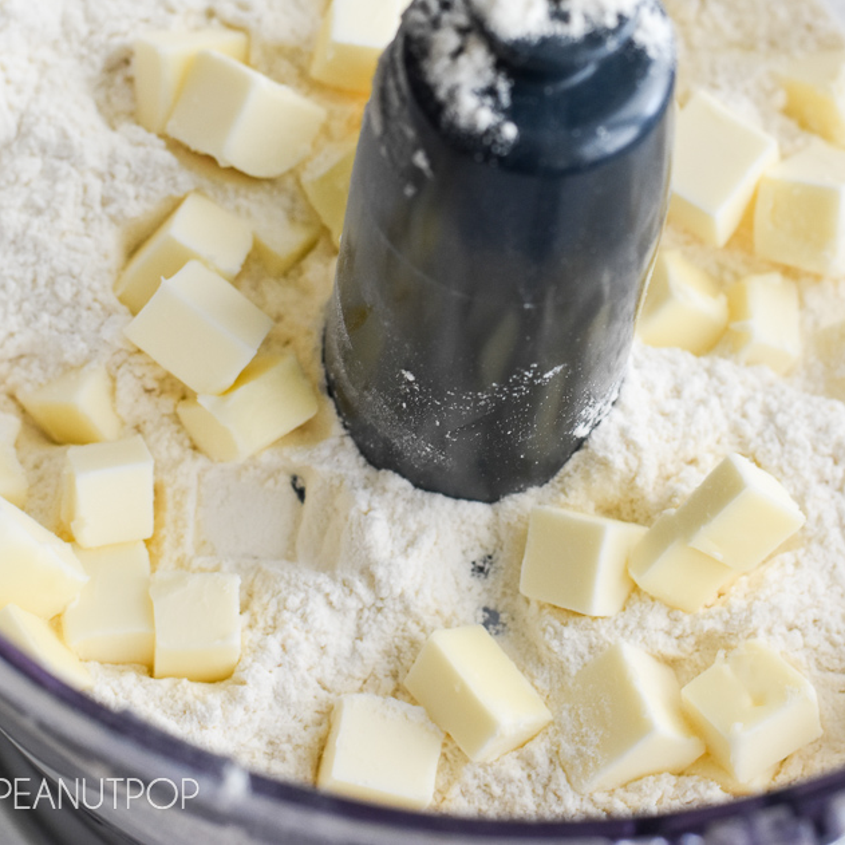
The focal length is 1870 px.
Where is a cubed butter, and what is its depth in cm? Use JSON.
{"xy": [244, 117], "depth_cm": 24.1}
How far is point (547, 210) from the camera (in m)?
0.200
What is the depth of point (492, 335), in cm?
21.3
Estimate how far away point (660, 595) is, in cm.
22.8
